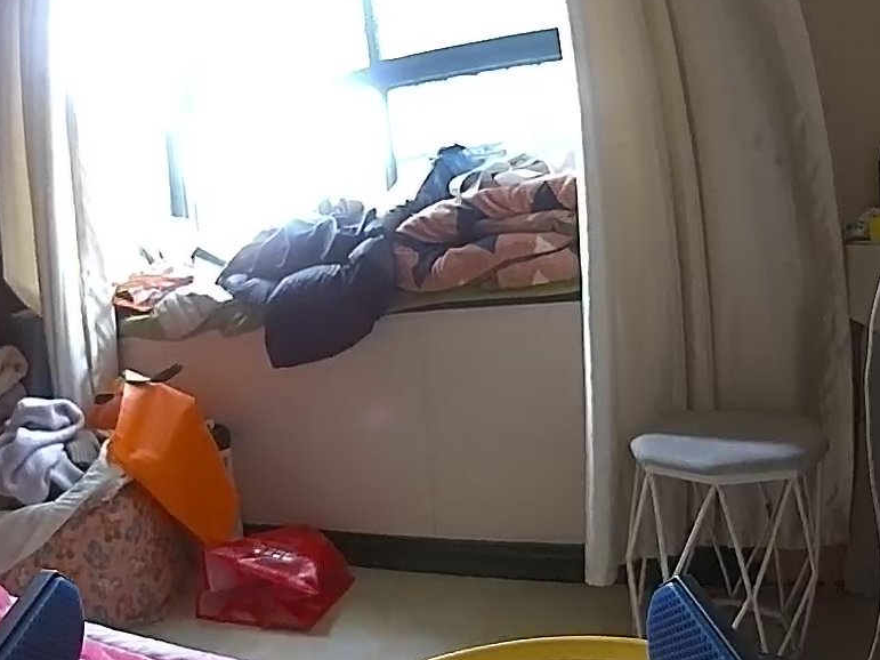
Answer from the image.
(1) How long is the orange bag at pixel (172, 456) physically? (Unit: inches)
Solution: 16.6 in
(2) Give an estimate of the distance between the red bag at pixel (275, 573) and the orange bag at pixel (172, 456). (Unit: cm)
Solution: 37.2 cm
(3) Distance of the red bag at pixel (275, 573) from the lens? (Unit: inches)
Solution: 62.5 in
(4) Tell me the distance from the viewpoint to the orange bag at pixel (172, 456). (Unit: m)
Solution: 1.635 m
